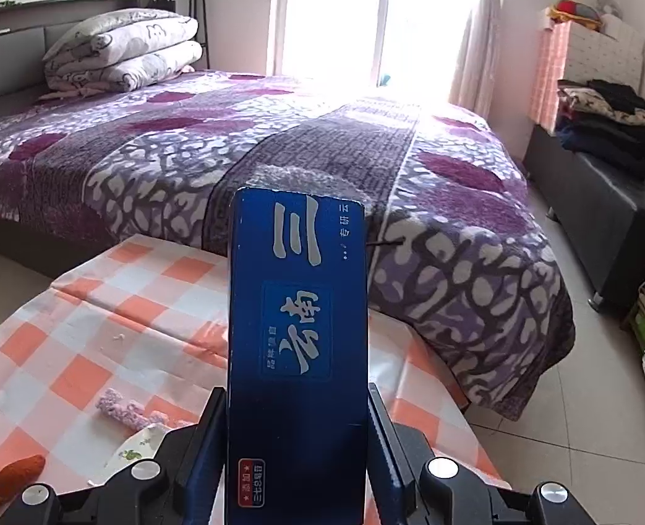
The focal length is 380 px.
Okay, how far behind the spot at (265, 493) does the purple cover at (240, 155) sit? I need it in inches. around 21.6 inches
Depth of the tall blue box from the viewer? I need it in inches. around 3.9 inches
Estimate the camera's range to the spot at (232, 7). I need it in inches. around 86.6 inches
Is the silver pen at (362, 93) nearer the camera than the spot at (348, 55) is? I can't answer that: there isn't a silver pen in the photo.
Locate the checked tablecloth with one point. (67, 328)
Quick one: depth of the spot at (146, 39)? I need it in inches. around 54.2 inches
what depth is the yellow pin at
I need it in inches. I don't see the yellow pin anywhere in the frame.
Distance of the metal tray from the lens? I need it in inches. This photo doesn't show any metal tray.
